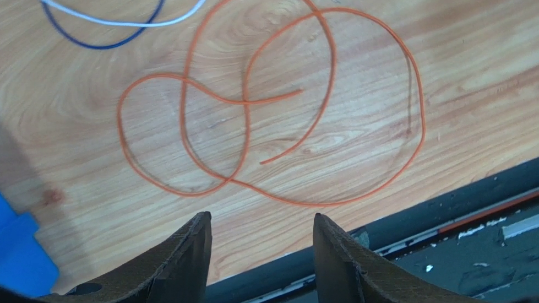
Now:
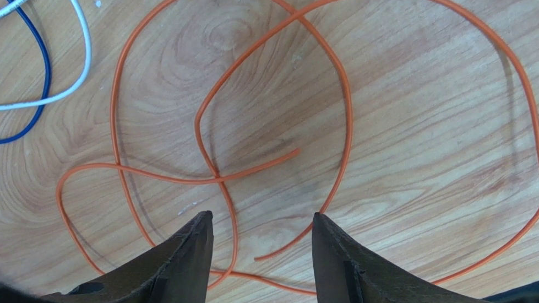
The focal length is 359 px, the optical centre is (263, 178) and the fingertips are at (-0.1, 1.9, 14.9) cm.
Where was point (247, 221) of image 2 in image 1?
[255, 139]
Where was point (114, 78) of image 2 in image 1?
[201, 23]
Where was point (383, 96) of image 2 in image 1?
[351, 69]
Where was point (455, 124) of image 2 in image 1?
[384, 93]
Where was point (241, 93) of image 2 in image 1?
[275, 50]
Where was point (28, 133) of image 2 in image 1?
[122, 45]
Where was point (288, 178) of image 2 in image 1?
[289, 111]
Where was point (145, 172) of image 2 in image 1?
[199, 89]
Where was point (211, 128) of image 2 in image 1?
[250, 68]
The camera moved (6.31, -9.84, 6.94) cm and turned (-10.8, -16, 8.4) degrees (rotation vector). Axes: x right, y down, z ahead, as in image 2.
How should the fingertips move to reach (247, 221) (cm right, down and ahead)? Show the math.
In image 1: (255, 139)
Lens distortion: small
Corrected for the turn = (255, 139) rotated by (10.8, 16, -8.4) degrees = (348, 60)
Parallax in y = 60 - 221 = -161 px
Pixels from centre = 60 - 178 = -118 px
Depth = (focal length * move down - pixels from centre * move ahead) / parallax = (359 * (-9.84) - (-118) * 6.94) / (-161) = (-3532.56 - (-818.92)) / (-161) = -2713.64 / (-161) = 16.9 cm
Right of the camera = (x - centre x) * depth / focal length = (247 - 263) * 16.9 / 359 = -0.8 cm
Down from the camera = (y - centre y) * depth / focal length = (221 - 178) * 16.9 / 359 = 2.0 cm
From the fingertips = (right, down, depth) - fingertips = (-0.8, 2.0, 16.9) - (-0.1, 1.9, 14.9) = (-0.7, 0.1, 2.0) cm
Between the fingers? maybe
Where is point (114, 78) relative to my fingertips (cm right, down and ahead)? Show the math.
In image 1: (201, 23)
Lens distortion: small
Corrected for the turn = (201, 23) rotated by (10.8, 16, -8.4) degrees = (272, -57)
Parallax in x = 272 - 114 = 158 px
Pixels from centre = 272 - 263 = 9 px
Depth = (focal length * move right - pixels from centre * move ahead) / parallax = (359 * 6.31 - 9 * 6.94) / 158 = (2265.29 - 62.46) / 158 = 2202.83 / 158 = 13.9 cm
Right of the camera = (x - centre x) * depth / focal length = (114 - 263) * 13.9 / 359 = -5.8 cm
Down from the camera = (y - centre y) * depth / focal length = (78 - 178) * 13.9 / 359 = -3.9 cm
From the fingertips = (right, down, depth) - fingertips = (-5.8, -3.9, 13.9) - (-0.1, 1.9, 14.9) = (-5.7, -5.8, -1.0) cm
Between the fingers? no
